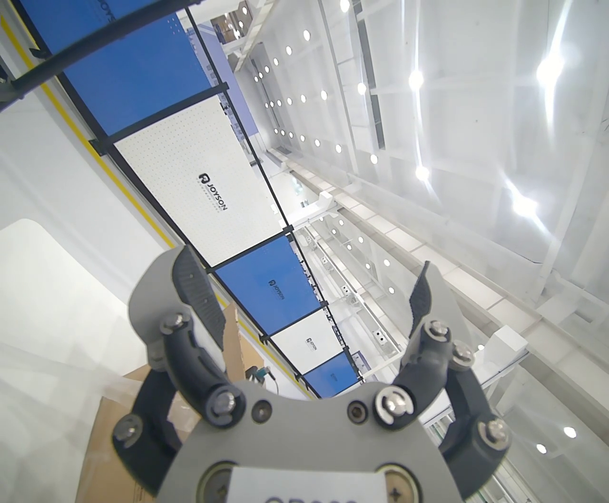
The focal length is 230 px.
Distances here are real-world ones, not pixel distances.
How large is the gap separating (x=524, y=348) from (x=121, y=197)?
266.61 inches

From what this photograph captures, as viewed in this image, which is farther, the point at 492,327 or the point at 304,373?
the point at 492,327

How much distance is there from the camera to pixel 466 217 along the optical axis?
18.207ft

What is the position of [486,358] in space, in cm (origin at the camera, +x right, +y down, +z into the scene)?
(380.9, 232.9, 473.2)

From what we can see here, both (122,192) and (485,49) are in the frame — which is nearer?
(122,192)

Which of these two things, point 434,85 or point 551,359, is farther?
point 434,85

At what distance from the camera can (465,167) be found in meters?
5.021

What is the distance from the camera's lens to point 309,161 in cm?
928.8

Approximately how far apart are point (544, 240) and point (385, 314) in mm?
4701

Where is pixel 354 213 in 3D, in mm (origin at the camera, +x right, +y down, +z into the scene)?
(1586, -1387, 8362)

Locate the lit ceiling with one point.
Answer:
[476, 143]

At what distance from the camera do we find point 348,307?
7.641m

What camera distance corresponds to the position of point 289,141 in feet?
31.249

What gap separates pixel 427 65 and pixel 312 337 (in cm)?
603.7

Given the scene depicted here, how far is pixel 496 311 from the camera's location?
15.972 ft

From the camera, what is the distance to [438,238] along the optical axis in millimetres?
6351

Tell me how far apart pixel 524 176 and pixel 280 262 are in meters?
4.953

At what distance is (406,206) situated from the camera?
6.844 m
